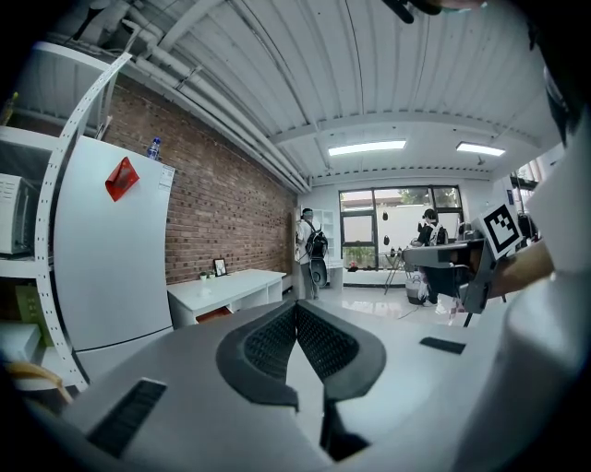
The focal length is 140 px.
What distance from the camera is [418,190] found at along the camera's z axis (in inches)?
120.93

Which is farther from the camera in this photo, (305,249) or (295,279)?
(295,279)

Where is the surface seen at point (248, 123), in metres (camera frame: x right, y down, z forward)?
(-0.548, -1.303, 1.318)

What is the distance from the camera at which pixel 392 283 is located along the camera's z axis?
2.937 m

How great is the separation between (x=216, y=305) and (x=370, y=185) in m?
4.117

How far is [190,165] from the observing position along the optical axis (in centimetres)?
113.7

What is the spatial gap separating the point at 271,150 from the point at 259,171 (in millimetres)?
495

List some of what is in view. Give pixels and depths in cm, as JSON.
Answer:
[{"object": "person", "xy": [311, 242], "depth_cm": 210.5}]

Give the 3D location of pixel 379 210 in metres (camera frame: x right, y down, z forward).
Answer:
(2.284, -0.665, 3.446)

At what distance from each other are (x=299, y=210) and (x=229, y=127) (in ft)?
6.755

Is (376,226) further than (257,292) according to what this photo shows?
Yes

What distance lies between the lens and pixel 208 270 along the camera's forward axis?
1348 mm

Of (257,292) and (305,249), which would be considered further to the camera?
(305,249)

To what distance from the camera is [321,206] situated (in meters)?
3.704

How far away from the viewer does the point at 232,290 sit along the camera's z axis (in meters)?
1.027

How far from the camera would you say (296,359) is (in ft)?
3.474

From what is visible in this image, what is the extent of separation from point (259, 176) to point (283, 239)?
1.419m

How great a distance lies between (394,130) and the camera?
1.720 meters
